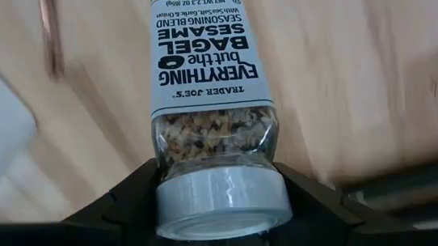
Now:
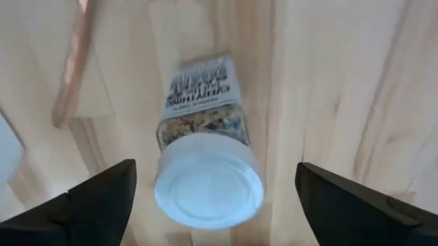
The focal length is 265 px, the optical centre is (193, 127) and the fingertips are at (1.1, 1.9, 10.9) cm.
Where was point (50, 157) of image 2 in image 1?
[60, 122]
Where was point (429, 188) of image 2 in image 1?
out of view
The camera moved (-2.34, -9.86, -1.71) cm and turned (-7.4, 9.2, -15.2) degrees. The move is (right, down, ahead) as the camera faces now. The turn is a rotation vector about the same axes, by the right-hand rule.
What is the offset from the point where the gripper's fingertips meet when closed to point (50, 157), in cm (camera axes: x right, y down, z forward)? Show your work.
Same point in image 1: (60, 122)
Lens distortion: small
Without the rotation = (60, 122) rotated by (7.4, -9.2, 15.2) degrees = (10, 40)
Disparity in y = 40 - 157 = -117 px
Pixels from centre = 40 - 127 = -87 px
Depth = (focal length * move down - pixels from centre * move ahead) / disparity = (265 * (-9.86) - (-87) * (-1.71)) / (-117) = (-2612.9 - 148.77) / (-117) = -2761.67 / (-117) = 23.6 cm
Right of the camera = (x - centre x) * depth / focal length = (50 - 193) * 23.6 / 265 = -12.7 cm
Down from the camera = (y - centre y) * depth / focal length = (157 - 127) * 23.6 / 265 = 2.7 cm
From the fingertips = (right, down, depth) - fingertips = (-12.7, 2.7, 23.6) - (1.1, 1.9, 10.9) = (-13.8, 0.8, 12.7) cm
Is that point where the fingertips would close? no
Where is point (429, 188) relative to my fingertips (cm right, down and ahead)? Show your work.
Same point in image 1: out of view, so can't triangulate
Depth ~ 23.8 cm
Right of the camera ~ 21.5 cm
Down from the camera ~ 5.6 cm
From the fingertips = (right, down, depth) - fingertips = (21.5, 5.6, 23.8) - (1.1, 1.9, 10.9) = (20.4, 3.7, 12.9) cm
Is that point where the fingertips would close? no
